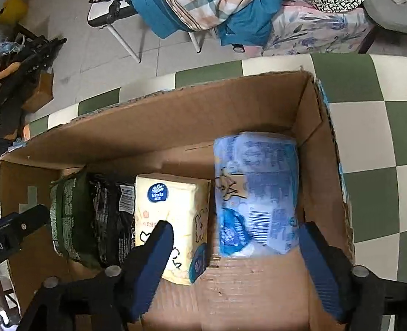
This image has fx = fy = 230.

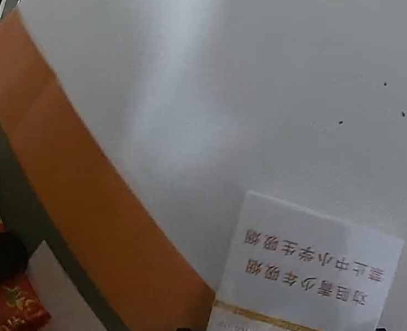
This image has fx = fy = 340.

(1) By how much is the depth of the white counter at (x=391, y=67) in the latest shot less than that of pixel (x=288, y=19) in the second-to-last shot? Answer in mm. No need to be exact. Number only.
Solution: 500
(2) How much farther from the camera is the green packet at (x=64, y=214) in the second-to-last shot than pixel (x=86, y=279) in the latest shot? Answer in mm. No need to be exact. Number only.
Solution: 111
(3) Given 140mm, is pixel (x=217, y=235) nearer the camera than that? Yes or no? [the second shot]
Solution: Yes.
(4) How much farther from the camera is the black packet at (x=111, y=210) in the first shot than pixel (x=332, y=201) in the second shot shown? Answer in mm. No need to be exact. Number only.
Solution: 142
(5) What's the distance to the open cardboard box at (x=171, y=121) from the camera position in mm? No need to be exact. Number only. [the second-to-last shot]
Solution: 169
